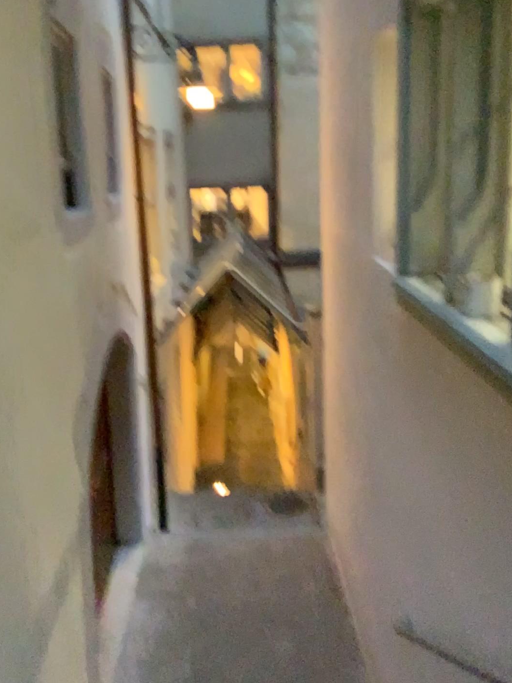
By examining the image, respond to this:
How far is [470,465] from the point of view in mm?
2585

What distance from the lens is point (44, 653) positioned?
11.0ft

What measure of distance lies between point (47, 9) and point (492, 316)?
9.14 feet

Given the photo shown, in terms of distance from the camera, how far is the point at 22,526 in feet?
9.63

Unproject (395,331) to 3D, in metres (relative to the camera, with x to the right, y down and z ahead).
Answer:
(0.65, -0.05, 3.61)

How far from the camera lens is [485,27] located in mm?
2572

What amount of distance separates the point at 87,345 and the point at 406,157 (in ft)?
7.21

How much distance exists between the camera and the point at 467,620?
2692 millimetres

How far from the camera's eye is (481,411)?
2444mm

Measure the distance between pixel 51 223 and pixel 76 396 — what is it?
3.45ft

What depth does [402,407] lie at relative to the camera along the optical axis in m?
3.56

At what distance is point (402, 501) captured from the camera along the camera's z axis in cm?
365

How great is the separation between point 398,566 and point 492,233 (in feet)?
6.45

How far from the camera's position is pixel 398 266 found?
3.63 metres

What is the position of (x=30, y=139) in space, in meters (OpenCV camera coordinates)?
(-0.98, -0.87, 3.23)

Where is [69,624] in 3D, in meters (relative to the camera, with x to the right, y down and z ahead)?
(-0.95, 1.44, 3.91)
